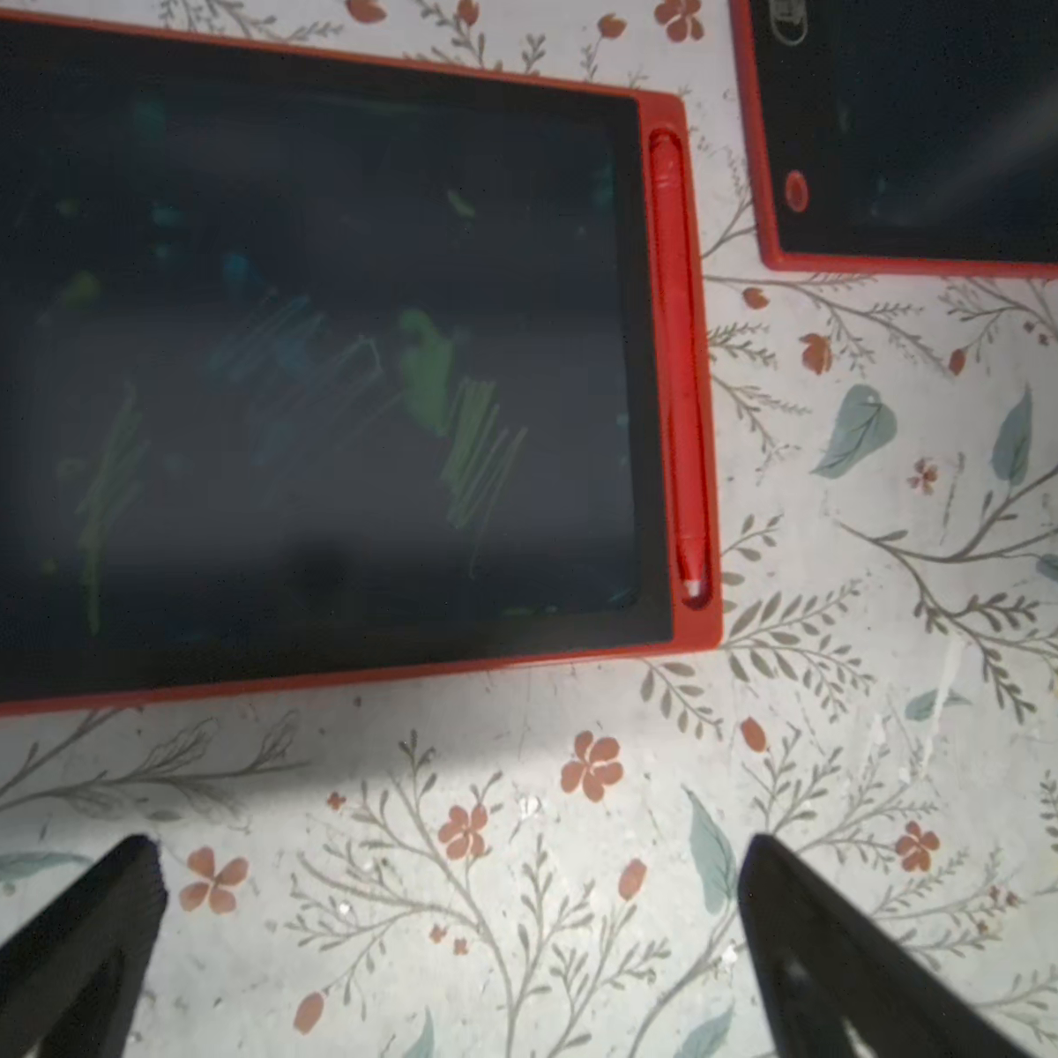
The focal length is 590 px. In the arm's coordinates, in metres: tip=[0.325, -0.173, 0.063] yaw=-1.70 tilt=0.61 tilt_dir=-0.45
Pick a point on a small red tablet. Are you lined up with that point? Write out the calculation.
Small red tablet: pixel (167, 367)
Going straight down, the gripper lands at: (405, 778)
Offset right in the picture ≈ -0.055 m
Offset up in the picture ≈ 0.087 m
Picture right, in the arm's axes = (cos(yaw), sin(yaw)) = (cos(-1.70), sin(-1.70)) = (-0.129, -0.992)
Picture up, in the arm's axes = (-sin(yaw), cos(yaw)) = (0.992, -0.129)
Move = offset right × picture right + offset up × picture up = -0.055 × (-0.129, -0.992) + 0.087 × (0.992, -0.129) = (0.093, 0.043) m
Goal = tip + move = (0.325, -0.173) + (0.093, 0.043) = (0.418, -0.130) m
Length of the move = √(0.093² + 0.043²) = 0.102 m
Lined up (within 0.02 m)? 0.102 ≥ 0.02, so no
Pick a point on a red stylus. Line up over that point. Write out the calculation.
Red stylus: pixel (682, 367)
Going straight down, the gripper lands at: (405, 778)
Offset right in the picture ≈ 0.073 m
Offset up in the picture ≈ 0.096 m
Picture right, in the arm's axes = (cos(yaw), sin(yaw)) = (cos(-1.70), sin(-1.70)) = (-0.129, -0.992)
Picture up, in the arm's axes = (-sin(yaw), cos(yaw)) = (0.992, -0.129)
Move = offset right × picture right + offset up × picture up = 0.073 × (-0.129, -0.992) + 0.096 × (0.992, -0.129) = (0.086, -0.085) m
Goal = tip + move = (0.325, -0.173) + (0.086, -0.085) = (0.411, -0.258) m
Length of the move = √(0.086² + (-0.085)²) = 0.121 m
Already lined up (within 0.02 m)? 0.121 ≥ 0.02, so no
